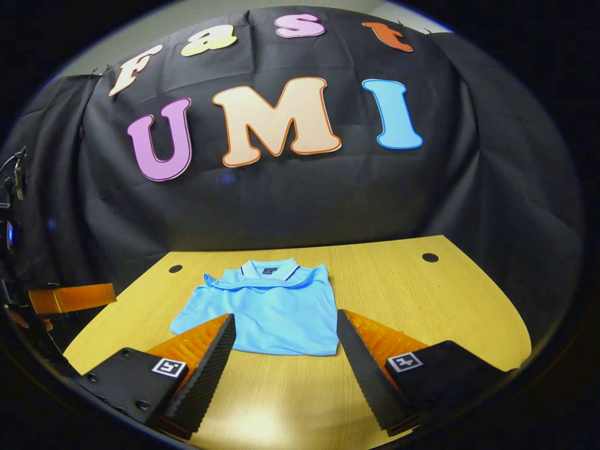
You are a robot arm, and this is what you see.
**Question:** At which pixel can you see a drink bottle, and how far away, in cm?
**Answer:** I'd need a view that shows the drink bottle, and this one doesn't.

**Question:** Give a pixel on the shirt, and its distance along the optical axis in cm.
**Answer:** 267,306, 39.1 cm

